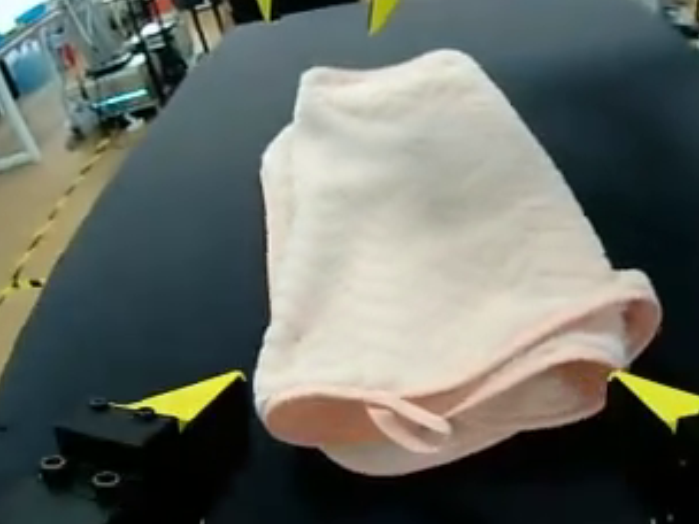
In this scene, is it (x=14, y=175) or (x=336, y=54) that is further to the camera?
(x=14, y=175)

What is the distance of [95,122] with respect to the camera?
7.703ft

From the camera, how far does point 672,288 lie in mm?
242

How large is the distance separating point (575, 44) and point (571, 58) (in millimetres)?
44

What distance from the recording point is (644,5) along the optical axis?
1.783 feet

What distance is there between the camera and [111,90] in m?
2.218

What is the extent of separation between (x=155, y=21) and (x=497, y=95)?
8.488 ft

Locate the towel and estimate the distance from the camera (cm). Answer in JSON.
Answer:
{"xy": [433, 251], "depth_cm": 25.7}

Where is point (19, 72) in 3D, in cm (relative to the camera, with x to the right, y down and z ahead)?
(-304.0, -152.8, 339.4)

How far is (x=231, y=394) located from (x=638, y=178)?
1.073ft

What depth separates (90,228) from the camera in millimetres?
412

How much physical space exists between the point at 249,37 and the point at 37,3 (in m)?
3.116

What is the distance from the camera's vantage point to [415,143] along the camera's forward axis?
1.091ft

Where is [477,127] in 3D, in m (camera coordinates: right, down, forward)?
(0.089, -0.094, 0.326)

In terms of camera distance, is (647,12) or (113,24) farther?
(113,24)

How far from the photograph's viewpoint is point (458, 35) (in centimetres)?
54.4

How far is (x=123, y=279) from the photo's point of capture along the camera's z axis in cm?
35.3

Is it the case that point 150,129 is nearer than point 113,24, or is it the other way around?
point 150,129
